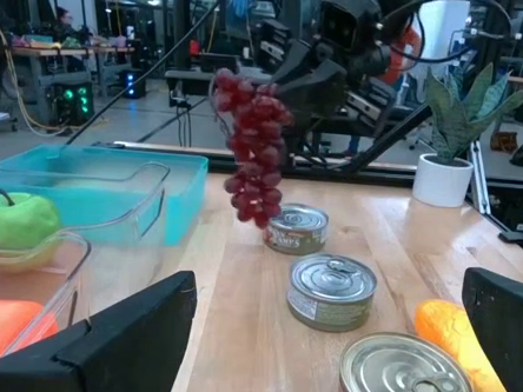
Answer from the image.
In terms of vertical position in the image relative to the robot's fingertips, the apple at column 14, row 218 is further up.
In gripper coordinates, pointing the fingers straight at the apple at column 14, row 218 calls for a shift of 27.9 cm to the left and 7.0 cm down.
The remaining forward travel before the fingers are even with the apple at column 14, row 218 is 24.2 cm.
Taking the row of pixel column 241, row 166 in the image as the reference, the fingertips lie below it.
